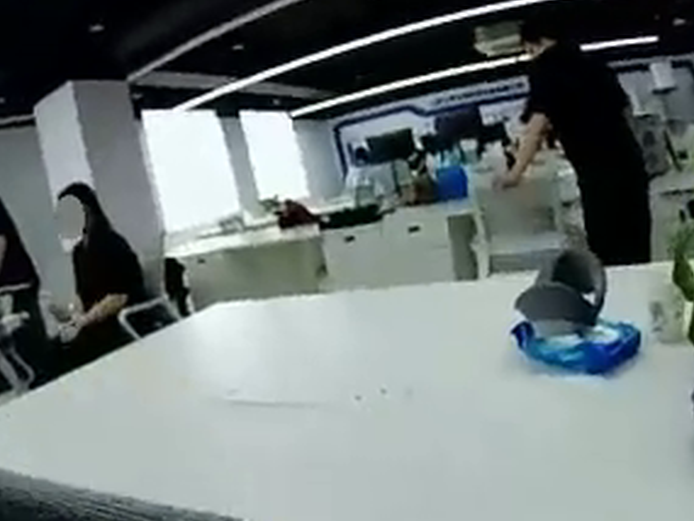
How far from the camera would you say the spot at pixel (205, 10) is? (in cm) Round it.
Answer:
~390 centimeters.
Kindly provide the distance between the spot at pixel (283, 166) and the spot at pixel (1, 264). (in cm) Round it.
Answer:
~412 centimeters.
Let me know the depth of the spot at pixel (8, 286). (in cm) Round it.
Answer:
~185 centimeters.
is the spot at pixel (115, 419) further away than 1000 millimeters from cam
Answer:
No.
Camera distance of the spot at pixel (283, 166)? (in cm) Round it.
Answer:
~571 centimeters.
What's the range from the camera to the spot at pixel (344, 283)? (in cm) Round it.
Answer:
~305 centimeters.
